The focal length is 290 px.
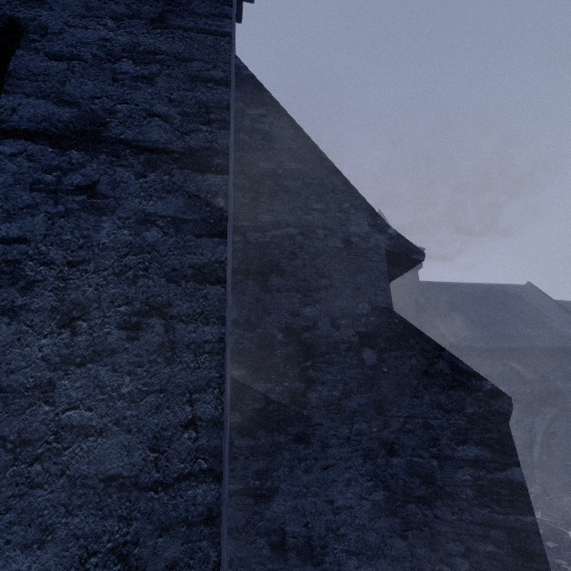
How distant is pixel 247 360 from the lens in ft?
12.6

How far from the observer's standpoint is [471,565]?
3.06 meters

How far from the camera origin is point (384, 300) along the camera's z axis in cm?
441

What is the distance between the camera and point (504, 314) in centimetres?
2272

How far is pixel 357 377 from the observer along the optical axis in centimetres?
397

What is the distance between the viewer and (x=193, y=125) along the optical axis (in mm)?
1880

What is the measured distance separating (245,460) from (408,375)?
7.56ft

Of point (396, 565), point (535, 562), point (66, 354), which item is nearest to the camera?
point (66, 354)

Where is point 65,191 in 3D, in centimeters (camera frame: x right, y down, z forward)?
(-120, -51, 160)

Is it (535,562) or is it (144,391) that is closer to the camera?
(144,391)

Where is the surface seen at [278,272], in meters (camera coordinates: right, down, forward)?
(-0.10, -0.20, 4.29)

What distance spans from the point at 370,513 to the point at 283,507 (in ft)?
3.49

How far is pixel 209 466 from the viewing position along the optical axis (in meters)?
1.30

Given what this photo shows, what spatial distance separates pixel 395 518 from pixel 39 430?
154 inches

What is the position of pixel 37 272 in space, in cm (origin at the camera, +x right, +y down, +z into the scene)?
(-122, -7, 144)

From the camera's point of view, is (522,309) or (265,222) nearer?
(265,222)

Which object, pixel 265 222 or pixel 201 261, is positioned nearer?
pixel 201 261

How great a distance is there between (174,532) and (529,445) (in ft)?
60.9

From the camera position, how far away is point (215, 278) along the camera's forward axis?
5.19 ft

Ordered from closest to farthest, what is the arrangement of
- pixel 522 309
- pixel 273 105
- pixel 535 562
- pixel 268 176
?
1. pixel 535 562
2. pixel 268 176
3. pixel 273 105
4. pixel 522 309

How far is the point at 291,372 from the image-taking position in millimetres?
3863

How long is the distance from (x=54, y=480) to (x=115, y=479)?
233mm

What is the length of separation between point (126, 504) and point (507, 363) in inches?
953
